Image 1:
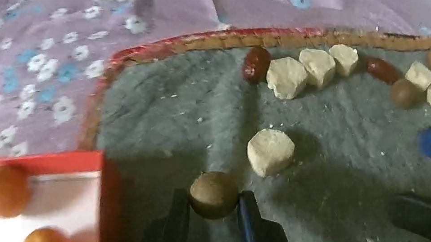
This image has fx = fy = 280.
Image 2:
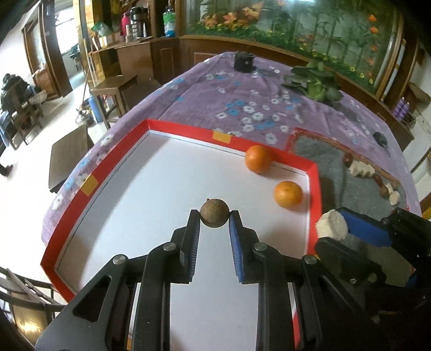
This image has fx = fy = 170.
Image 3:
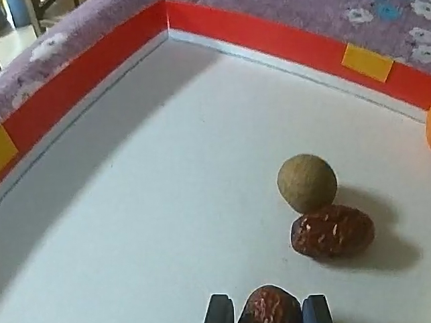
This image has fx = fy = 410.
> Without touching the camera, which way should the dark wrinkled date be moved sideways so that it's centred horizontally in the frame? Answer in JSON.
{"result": "left"}
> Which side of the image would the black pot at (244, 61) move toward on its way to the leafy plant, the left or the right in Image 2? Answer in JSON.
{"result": "right"}
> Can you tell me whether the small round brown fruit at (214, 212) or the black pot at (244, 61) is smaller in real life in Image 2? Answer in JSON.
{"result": "small round brown fruit"}
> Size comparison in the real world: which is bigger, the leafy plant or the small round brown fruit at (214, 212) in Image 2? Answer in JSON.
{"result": "leafy plant"}
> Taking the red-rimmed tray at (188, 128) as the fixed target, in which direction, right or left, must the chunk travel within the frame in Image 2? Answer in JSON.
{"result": "left"}
